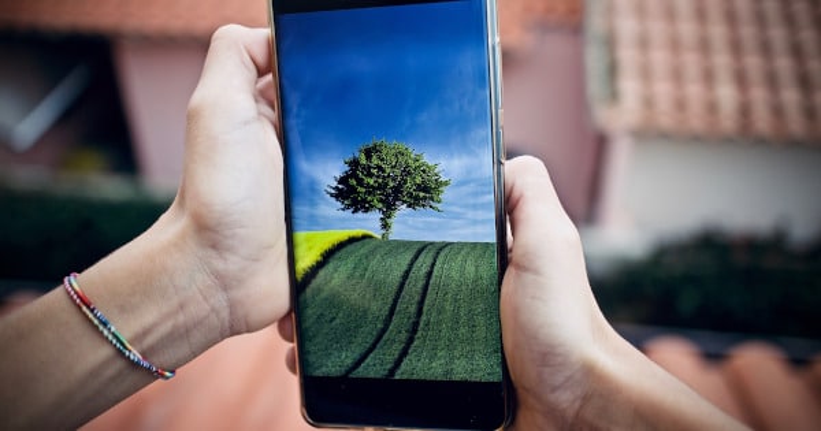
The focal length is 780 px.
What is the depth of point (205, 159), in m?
0.28
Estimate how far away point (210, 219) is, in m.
0.29
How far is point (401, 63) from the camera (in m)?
0.27
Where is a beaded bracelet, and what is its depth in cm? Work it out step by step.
Position in the image: (111, 329)
Opposite edges: (63, 279), (163, 379)
Apparent size = √((163 - 63)² + (379 - 279)²) = 141 px
Real size ≈ 5.1 cm
Distance = focal length · real size / apparent size = 780 · 5.1 / 141 = 28.2 cm
